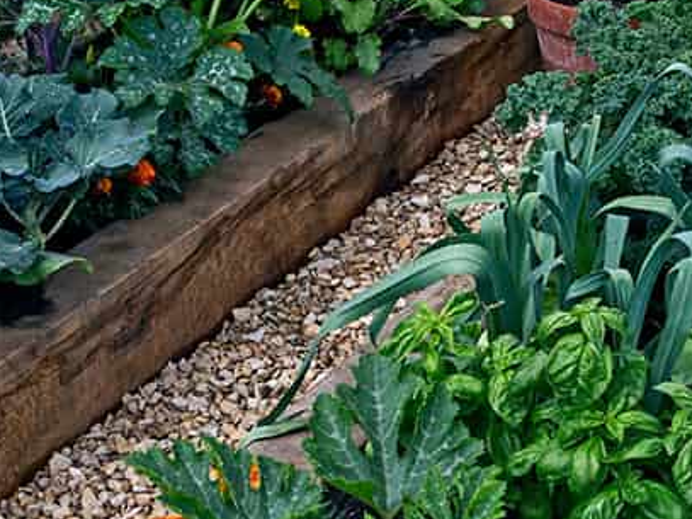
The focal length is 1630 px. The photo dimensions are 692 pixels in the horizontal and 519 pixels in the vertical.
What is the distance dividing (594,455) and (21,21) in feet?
5.88

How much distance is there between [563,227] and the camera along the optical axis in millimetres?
2532

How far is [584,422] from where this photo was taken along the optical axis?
2191mm

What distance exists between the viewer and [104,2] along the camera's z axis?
356cm

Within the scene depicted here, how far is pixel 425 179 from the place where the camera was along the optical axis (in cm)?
421

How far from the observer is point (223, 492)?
2.18 m

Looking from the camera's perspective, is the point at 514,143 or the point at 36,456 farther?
the point at 514,143

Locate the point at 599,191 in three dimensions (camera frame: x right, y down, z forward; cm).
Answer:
(46, -12, 297)

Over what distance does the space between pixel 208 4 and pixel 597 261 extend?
164cm

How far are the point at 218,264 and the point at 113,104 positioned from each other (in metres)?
0.44

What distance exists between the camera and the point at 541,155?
2.84 metres

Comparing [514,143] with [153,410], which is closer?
[153,410]

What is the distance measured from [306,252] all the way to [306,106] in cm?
34

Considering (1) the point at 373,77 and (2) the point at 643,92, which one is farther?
(1) the point at 373,77

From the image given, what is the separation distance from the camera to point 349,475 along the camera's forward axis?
2.20 m

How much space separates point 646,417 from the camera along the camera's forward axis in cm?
220

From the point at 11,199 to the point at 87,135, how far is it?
0.20 m

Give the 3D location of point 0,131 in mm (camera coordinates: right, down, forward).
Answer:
(-670, -247, 3176)

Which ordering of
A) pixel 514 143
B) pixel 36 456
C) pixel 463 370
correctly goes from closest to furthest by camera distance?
pixel 463 370
pixel 36 456
pixel 514 143

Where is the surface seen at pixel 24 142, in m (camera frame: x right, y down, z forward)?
(-0.63, -0.23, 3.21)

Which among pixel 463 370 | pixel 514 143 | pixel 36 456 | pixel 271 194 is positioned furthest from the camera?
pixel 514 143

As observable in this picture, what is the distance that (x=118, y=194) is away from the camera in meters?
3.45

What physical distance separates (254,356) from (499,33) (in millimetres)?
1428
